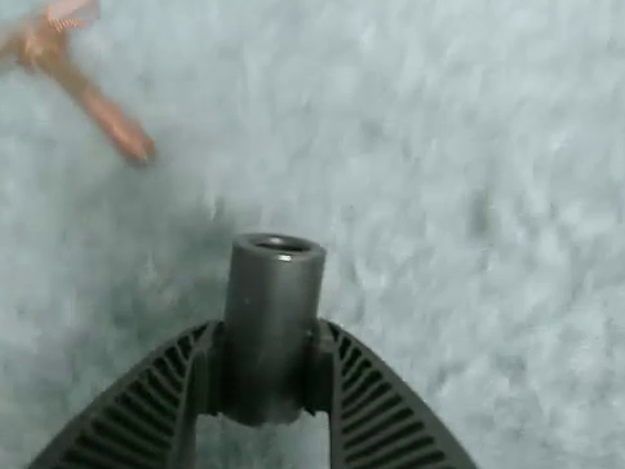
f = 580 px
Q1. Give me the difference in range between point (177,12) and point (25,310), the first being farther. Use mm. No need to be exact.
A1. 56 mm

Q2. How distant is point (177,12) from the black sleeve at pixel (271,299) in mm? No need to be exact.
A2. 166 mm

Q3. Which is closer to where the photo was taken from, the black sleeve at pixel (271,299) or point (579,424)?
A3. The black sleeve at pixel (271,299)

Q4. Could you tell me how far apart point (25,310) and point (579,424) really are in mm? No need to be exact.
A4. 160 mm

